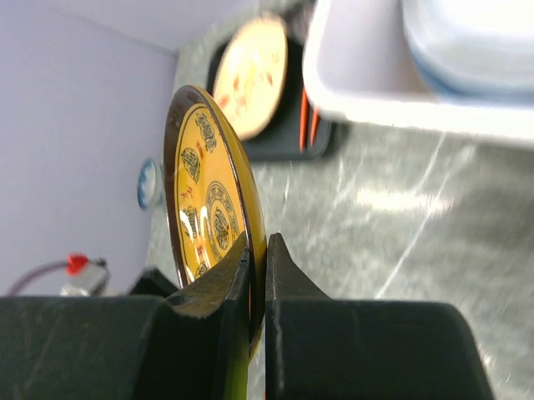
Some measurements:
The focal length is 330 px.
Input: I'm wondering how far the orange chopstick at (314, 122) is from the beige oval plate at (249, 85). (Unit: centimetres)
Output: Around 18.1 centimetres.
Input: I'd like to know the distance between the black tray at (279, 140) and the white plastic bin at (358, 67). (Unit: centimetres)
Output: Estimated: 27.0 centimetres.
